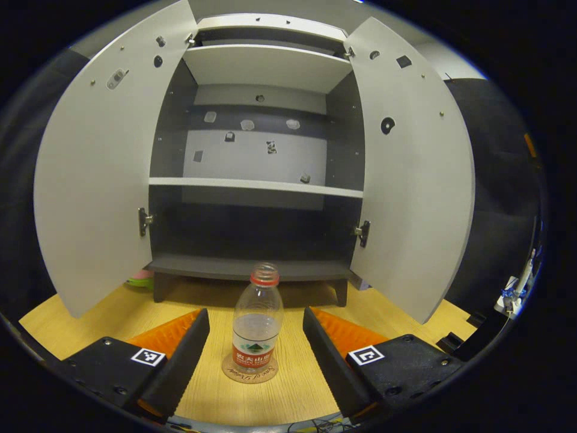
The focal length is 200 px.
Input: Depth-wise, which is further back, the cabinet at column 258, row 150 or the bottle at column 256, row 328?
Output: the cabinet
Input: Depth-wise, which is further back, point column 302, row 246 or point column 411, row 196?
Output: point column 302, row 246
Input: Depth-wise, which is further back, point column 286, row 300 or the white shelf at column 258, row 185?
Output: point column 286, row 300
